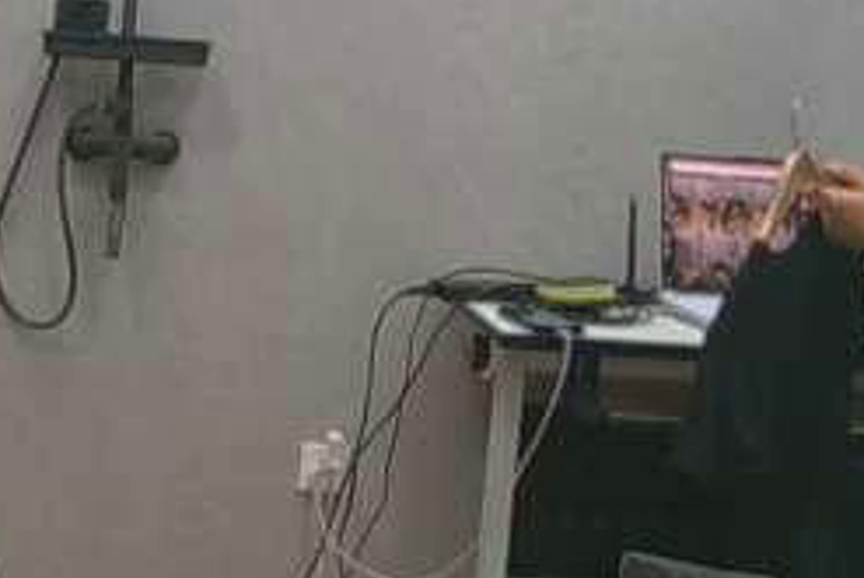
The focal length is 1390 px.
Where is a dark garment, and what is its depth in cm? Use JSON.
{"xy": [771, 422], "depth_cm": 159.5}
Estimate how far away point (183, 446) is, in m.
2.454
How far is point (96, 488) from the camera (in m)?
2.458
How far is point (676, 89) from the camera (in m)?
2.402
